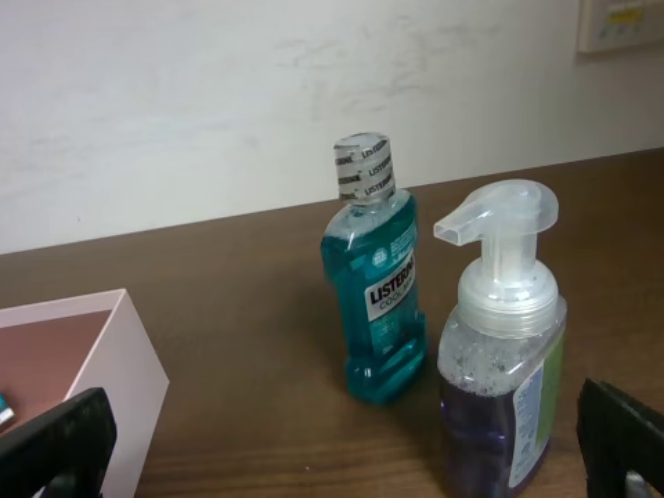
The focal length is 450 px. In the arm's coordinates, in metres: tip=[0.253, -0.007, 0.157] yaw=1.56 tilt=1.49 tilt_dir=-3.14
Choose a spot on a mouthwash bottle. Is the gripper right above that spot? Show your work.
Mouthwash bottle: pixel (367, 246)
Spot straight below the gripper: below the image
Gap right in the image ≈ 0.012 m
Gap up in the image ≈ 0.154 m
Image right, in the arm's axes = (cos(yaw), sin(yaw)) = (cos(1.56), sin(1.56)) = (0.011, 1.000)
Image up, in the arm's axes = (-sin(yaw), cos(yaw)) = (-1.000, 0.011)
Move = gap right * image right + gap up * image up = 0.012 * (0.011, 1.000) + 0.154 * (-1.000, 0.011) = (-0.154, 0.014) m
Target = tip + move = (0.253, -0.007) + (-0.154, 0.014) = (0.099, 0.007) m
Distance to move = sqrt((-0.154)^2 + 0.014^2) = 0.155 m
Lined up (within 0.02 m)? 0.155 >= 0.02, so no
